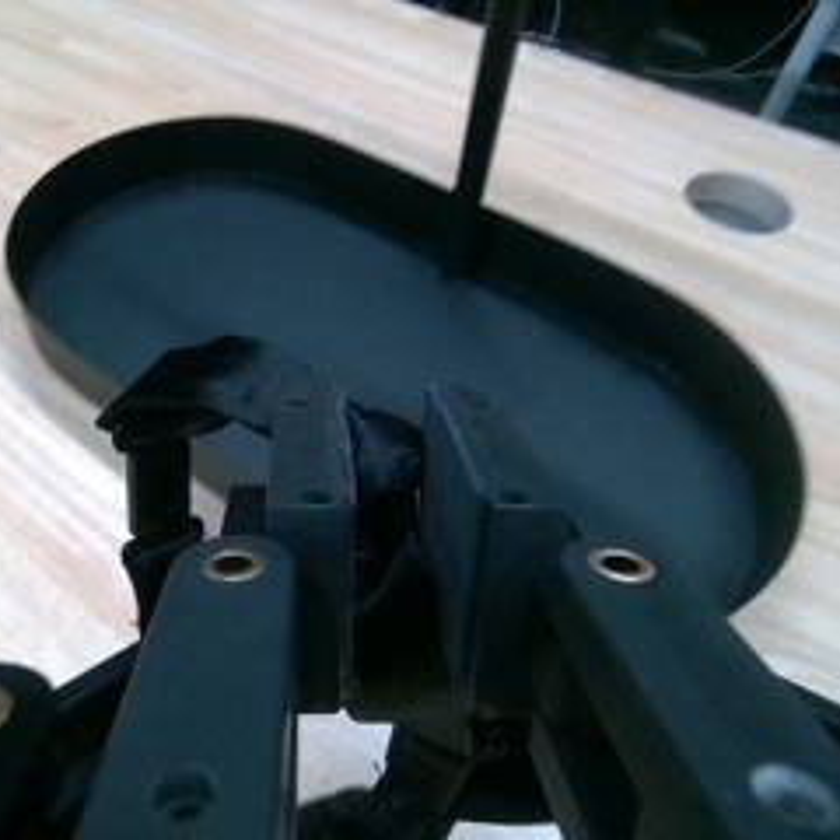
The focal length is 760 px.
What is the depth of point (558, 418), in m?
0.270
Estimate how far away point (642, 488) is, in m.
0.252
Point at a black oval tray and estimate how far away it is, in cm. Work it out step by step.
Position in the image: (698, 351)
Edges: (23, 206), (804, 466)
Size in the image = √((804 − 23)² + (466 − 206)²) = 823 px
Real size ≈ 29.2 cm
Distance from the camera = focal length × real size ÷ size in the image = 760 × 29.2 ÷ 823 = 27.0 cm
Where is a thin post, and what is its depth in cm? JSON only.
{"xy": [481, 120], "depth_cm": 25.6}
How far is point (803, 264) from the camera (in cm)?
33.2
